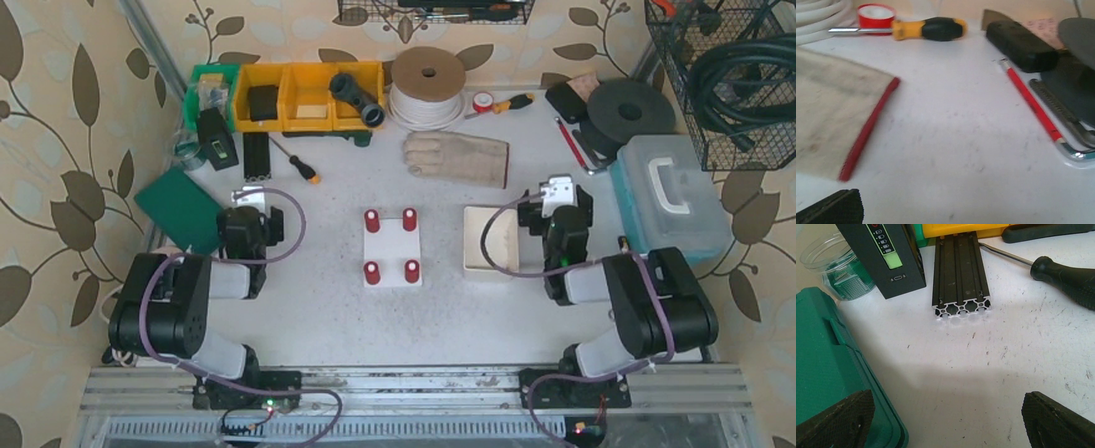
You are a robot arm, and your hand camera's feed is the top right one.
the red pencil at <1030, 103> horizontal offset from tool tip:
60 mm to the right
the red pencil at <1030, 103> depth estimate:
306 mm
